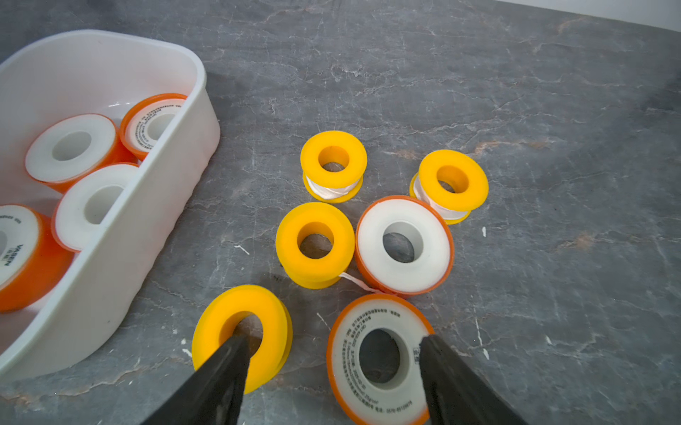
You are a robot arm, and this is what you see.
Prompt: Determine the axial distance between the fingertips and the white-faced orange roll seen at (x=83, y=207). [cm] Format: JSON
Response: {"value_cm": 9.5}

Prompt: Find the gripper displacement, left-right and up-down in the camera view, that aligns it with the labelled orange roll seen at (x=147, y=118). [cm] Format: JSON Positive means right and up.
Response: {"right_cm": -17.3, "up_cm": 6.2}

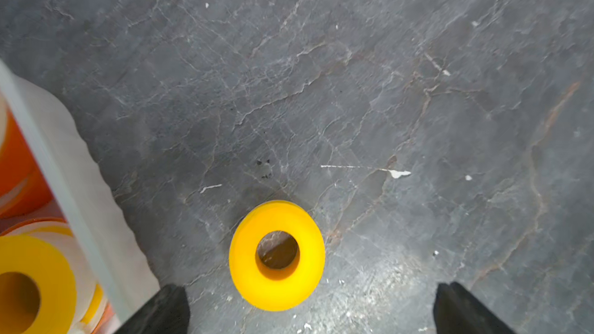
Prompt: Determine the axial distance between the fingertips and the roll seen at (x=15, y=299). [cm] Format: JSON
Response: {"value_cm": 3.3}

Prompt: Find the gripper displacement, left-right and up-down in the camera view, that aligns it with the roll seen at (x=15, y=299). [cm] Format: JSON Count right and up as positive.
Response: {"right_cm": -14.4, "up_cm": -4.8}

